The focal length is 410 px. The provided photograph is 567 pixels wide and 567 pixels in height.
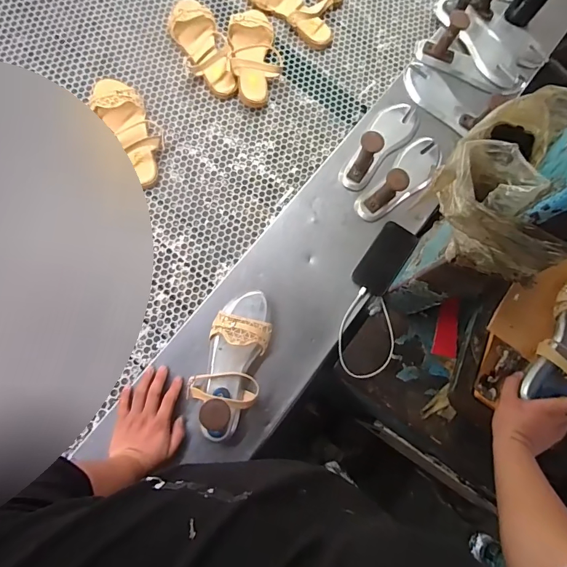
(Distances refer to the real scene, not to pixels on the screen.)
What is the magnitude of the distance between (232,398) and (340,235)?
0.37 m

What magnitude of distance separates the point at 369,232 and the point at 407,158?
17.6 cm

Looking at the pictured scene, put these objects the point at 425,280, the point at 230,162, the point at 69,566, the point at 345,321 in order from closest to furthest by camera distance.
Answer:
the point at 69,566 → the point at 425,280 → the point at 345,321 → the point at 230,162

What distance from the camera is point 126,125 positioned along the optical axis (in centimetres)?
82.2

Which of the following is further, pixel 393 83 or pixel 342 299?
pixel 393 83

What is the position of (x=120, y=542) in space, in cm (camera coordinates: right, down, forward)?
(-8.5, 13.5, 21.3)

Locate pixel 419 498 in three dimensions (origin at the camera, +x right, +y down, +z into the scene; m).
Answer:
(0.459, 0.728, 1.378)

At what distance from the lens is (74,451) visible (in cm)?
66.8

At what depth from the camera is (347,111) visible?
0.90 metres

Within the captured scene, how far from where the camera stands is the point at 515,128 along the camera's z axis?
1.532 ft

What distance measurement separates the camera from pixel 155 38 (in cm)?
90.2

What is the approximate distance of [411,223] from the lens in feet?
2.76

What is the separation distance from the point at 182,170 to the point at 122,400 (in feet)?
1.50

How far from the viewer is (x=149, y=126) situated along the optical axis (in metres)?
0.83

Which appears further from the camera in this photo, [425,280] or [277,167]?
[277,167]

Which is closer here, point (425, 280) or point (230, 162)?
point (425, 280)

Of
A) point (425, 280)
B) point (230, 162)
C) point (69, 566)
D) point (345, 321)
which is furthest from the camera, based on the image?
point (230, 162)

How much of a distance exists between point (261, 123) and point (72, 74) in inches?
16.14

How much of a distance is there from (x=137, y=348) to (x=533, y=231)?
25.12 inches

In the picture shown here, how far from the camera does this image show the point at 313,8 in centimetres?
90.6

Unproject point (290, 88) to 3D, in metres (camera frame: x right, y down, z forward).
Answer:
(0.016, -0.429, 0.897)

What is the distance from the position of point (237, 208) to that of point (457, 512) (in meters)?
1.22

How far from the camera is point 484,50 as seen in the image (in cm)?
93.3
